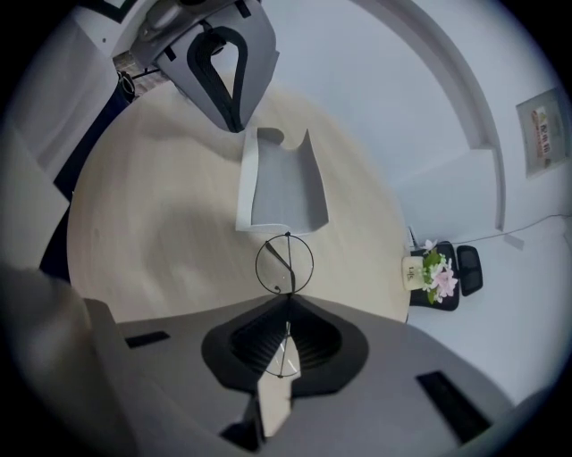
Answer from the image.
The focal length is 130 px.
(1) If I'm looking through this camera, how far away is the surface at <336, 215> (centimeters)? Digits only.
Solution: 24.8
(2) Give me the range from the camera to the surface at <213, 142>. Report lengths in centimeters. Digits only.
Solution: 15.0
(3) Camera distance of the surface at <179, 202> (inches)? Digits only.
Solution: 4.6
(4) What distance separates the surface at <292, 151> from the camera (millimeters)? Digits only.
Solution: 227
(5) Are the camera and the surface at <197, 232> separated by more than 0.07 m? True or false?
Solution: True.
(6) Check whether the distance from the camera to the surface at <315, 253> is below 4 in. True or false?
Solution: False.
